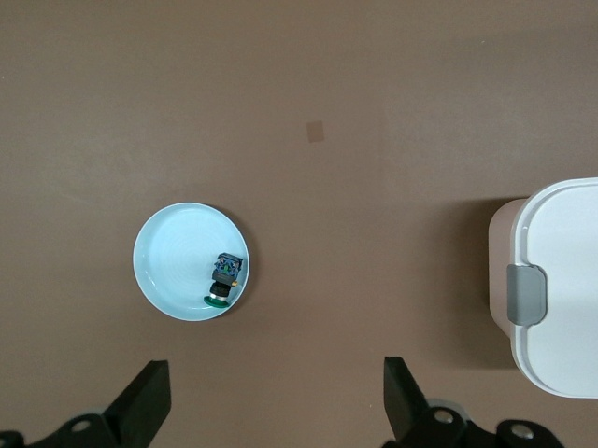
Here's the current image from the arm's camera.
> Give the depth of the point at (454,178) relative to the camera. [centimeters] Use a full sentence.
The point at (454,178) is at a depth of 52.1 centimeters.
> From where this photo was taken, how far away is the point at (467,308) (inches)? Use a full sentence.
Seen from the camera, the point at (467,308) lies at a depth of 21.1 inches.
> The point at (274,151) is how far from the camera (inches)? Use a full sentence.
The distance between the lens and the point at (274,151) is 21.4 inches.
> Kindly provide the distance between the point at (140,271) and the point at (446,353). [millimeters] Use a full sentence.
The 3D distance between the point at (140,271) and the point at (446,353) comes to 489 millimeters.
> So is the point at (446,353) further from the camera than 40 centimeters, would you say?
yes
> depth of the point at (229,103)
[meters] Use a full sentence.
The point at (229,103) is at a depth of 0.542 meters.
